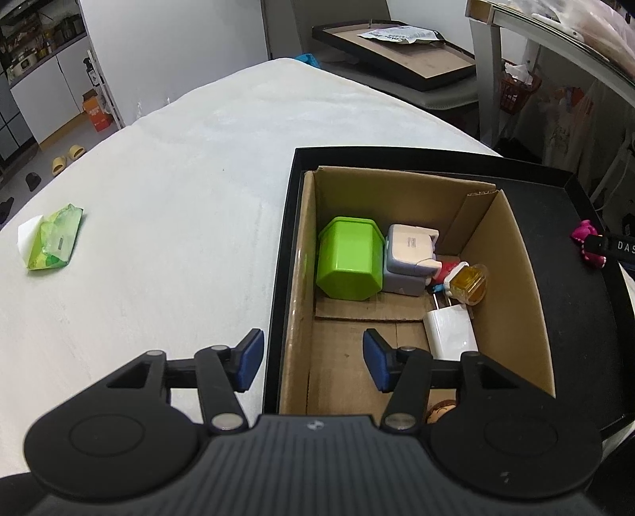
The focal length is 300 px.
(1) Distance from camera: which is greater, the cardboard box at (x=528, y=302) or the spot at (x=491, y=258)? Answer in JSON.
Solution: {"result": "spot at (x=491, y=258)"}
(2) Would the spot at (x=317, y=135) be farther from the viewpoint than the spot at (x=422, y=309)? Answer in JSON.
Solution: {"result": true}
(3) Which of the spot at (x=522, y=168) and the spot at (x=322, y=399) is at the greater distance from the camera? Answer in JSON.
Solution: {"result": "spot at (x=522, y=168)"}
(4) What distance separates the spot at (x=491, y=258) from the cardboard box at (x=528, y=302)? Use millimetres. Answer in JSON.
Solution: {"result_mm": 59}
